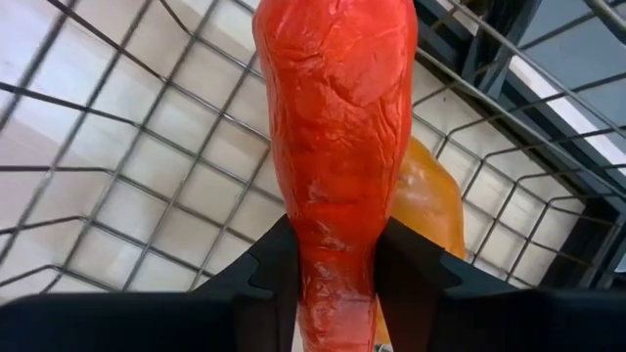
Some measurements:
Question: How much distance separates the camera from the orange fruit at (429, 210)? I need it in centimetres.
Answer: Approximately 13.0 cm

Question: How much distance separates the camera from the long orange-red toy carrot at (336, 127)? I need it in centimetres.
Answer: Approximately 7.5 cm

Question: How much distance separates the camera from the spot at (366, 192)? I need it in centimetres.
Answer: Approximately 8.1 cm

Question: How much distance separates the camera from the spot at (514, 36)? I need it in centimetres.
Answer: Approximately 15.2 cm

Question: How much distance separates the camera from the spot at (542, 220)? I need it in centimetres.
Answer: Approximately 20.8 cm

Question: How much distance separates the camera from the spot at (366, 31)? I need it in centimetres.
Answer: Approximately 6.8 cm

